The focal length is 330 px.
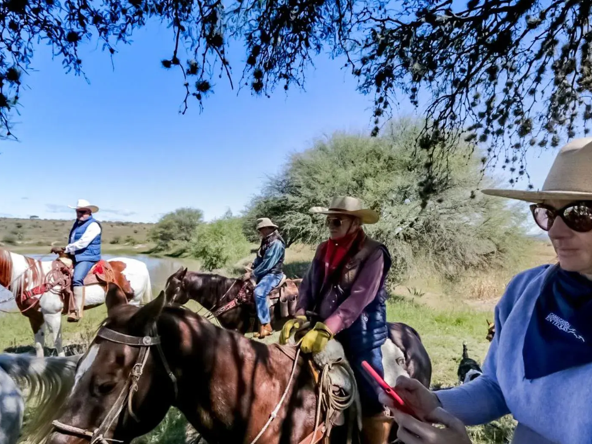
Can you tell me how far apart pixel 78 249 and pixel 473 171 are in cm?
1620

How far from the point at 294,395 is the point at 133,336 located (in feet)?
3.65

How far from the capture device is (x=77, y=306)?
669 cm

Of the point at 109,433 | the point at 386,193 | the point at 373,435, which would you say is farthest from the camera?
the point at 386,193

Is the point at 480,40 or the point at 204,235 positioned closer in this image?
the point at 480,40

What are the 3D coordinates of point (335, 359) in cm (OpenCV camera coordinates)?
(30, 104, 244)

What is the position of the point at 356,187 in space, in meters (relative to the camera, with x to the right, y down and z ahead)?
(3.10, -1.68, 16.92)

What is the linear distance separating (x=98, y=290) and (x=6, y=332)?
387 cm

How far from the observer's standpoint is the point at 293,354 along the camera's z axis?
236cm

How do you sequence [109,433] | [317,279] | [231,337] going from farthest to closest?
[317,279]
[231,337]
[109,433]

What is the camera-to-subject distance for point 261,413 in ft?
6.53

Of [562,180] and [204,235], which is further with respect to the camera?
[204,235]

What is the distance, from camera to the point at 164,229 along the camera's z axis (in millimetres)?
44464

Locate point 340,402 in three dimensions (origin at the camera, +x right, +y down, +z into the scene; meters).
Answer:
(0.32, 1.27, 2.26)

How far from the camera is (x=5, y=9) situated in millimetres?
2239

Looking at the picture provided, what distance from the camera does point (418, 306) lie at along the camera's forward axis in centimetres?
1265

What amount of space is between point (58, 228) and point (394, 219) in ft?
190

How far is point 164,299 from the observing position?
5.59ft

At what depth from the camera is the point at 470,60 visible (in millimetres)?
3817

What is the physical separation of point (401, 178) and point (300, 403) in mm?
15181

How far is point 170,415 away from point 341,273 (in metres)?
3.13

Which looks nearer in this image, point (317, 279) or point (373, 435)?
point (373, 435)

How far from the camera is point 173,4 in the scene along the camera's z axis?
10.3 feet
